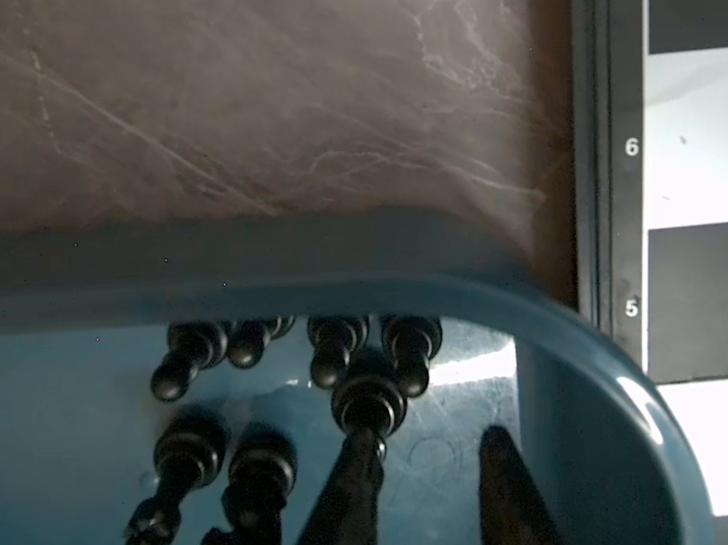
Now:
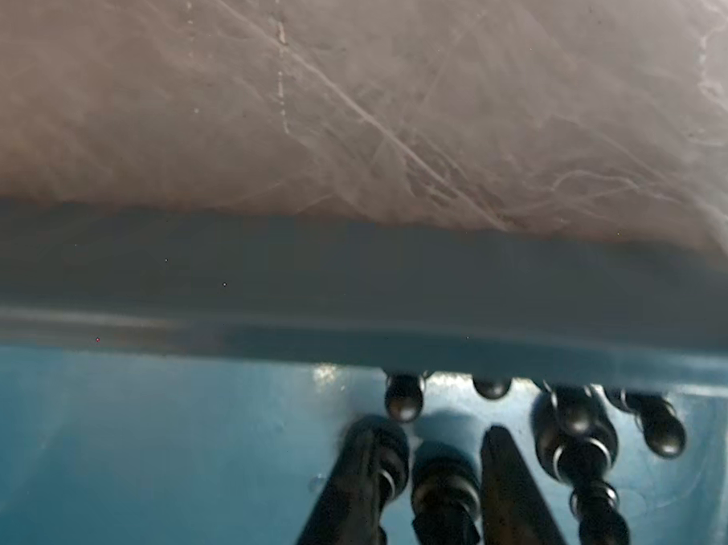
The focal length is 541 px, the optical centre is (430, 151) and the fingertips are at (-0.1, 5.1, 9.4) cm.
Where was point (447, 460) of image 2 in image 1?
[260, 436]
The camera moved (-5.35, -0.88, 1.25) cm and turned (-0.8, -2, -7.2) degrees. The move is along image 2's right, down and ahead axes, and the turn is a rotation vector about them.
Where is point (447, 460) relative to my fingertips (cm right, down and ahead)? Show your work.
Same point in image 1: (260, 436)
Lens distortion: small
Without the rotation = (260, 436) rotated by (0.8, 2, 7.2) degrees = (248, 401)
Shift in x = 248 - 447 = -199 px
Pixels from centre = 248 - 430 = -182 px
Depth = (focal length * move right - pixels from centre * move ahead) / shift = (541 * (-5.35) - (-182) * 1.25) / (-199) = (-2894.35 - (-227.5)) / (-199) = -2666.85 / (-199) = 13.4 cm
Right of the camera ~ 0.5 cm
Down from the camera ~ 7.2 cm
From the fingertips = (right, down, depth) - fingertips = (0.5, 7.2, 13.4) - (-0.1, 5.1, 9.4) = (0.6, 2.1, 4.0) cm
Is that point where the fingertips would close? no
